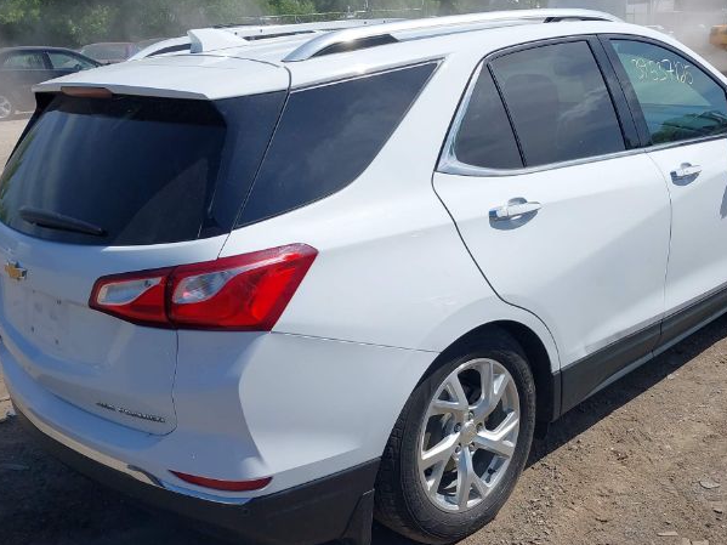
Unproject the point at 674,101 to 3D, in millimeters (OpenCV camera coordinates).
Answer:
(1513, -834, 4260)

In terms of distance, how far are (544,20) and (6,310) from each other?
250 cm

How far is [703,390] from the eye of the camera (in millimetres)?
4373

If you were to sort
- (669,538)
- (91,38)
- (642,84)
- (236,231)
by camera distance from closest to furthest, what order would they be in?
(236,231), (669,538), (642,84), (91,38)

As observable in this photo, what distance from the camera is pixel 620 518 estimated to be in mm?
3375

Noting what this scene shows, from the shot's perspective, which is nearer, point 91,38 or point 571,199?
point 571,199

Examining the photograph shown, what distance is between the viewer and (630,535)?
3.27 m

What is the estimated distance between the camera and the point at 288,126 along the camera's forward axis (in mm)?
2777

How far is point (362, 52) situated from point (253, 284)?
101 centimetres

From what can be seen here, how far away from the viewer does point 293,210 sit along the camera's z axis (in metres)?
2.69

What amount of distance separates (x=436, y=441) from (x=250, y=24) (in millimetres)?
2438

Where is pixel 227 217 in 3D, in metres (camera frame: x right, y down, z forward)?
(-0.39, -0.16, 2.61)

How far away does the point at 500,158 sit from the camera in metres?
3.31

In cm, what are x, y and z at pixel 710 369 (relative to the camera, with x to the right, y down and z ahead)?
(184, 51, 460)

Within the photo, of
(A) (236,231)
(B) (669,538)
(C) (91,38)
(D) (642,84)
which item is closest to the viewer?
(A) (236,231)

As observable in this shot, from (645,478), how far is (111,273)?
2.32 meters

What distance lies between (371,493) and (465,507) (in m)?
0.52

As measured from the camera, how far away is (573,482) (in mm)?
3658

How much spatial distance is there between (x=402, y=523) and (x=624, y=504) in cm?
100

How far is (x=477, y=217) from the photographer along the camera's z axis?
3.09m

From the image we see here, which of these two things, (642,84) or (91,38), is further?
(91,38)

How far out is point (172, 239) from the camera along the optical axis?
8.59ft
